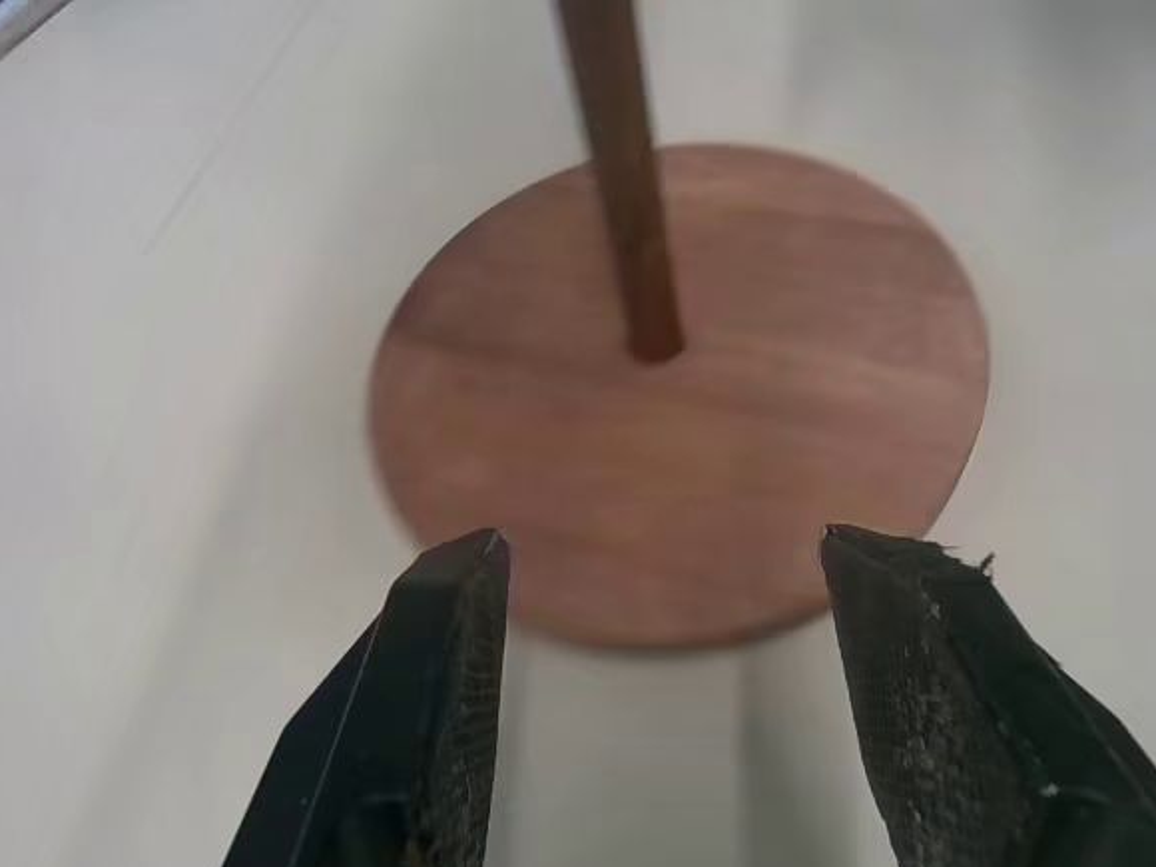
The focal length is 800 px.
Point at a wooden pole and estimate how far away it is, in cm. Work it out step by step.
Pixel: (608, 114)
Edges: (598, 183), (657, 174)
Size in the image = sqrt((657 - 598)^2 + (183 - 174)^2) = 60 px
Actual size: about 1.0 cm
Depth = focal length * actual size / size in the image = 800 * 1.0 / 60 = 13.3 cm
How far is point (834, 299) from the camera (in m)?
0.18
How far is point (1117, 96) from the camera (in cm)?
20.5
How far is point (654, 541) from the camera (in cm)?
15.2
